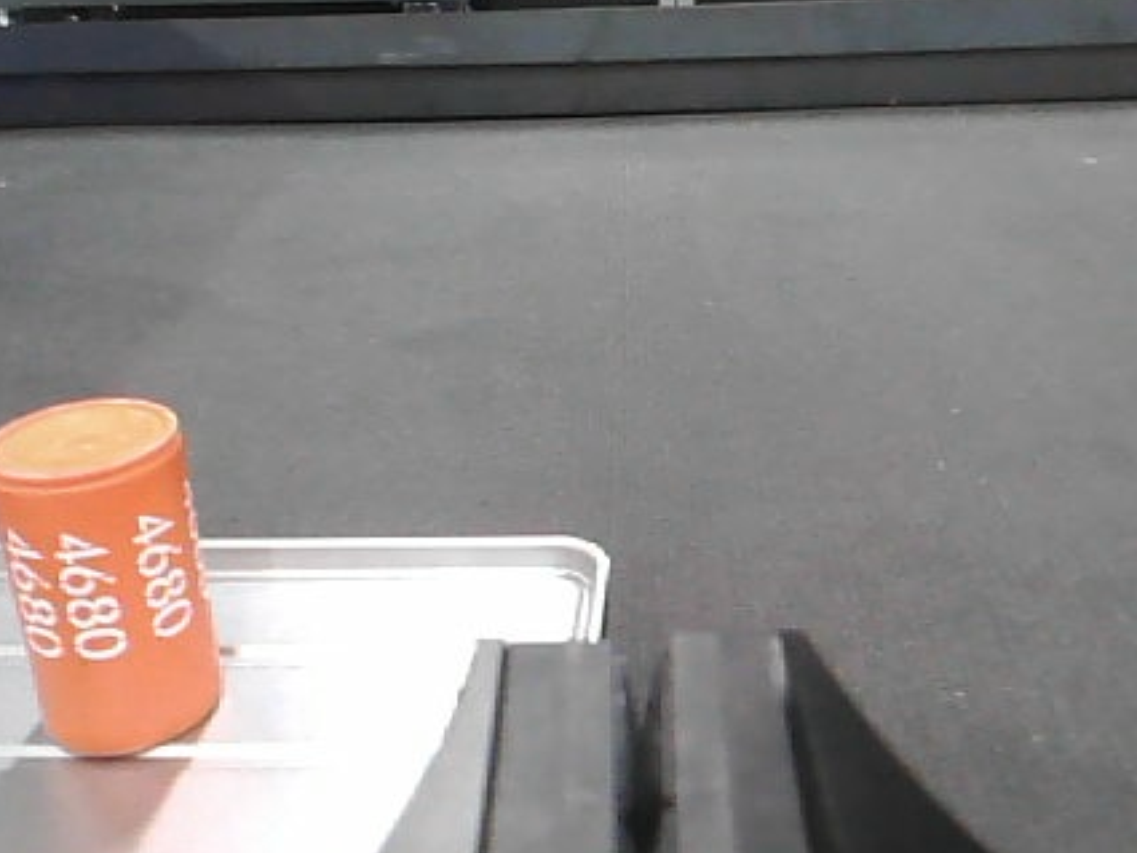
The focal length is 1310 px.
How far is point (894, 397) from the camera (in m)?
0.525
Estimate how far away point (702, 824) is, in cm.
8.6
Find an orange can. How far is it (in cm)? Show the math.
Location: (86, 488)
Edges: (72, 404), (141, 750)
Size in pixels = √((141 - 72)² + (750 - 404)²) = 353 px
Real size ≈ 9.1 cm
Depth = focal length × real size / size in pixels = 1310 × 9.1 / 353 = 33.8 cm
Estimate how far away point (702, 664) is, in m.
0.104
